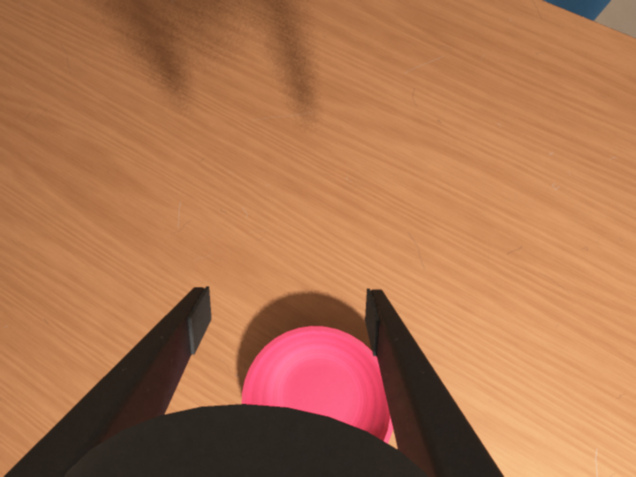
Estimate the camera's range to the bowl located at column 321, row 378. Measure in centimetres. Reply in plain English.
The distance from the camera to the bowl located at column 321, row 378 is 28 centimetres.

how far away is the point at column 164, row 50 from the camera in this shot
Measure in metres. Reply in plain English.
The camera sees the point at column 164, row 50 at a depth of 0.32 metres.

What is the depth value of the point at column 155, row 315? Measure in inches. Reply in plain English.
The distance between the lens and the point at column 155, row 315 is 12 inches.

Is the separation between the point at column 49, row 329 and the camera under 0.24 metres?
nope

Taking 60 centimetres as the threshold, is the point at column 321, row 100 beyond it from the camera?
nope

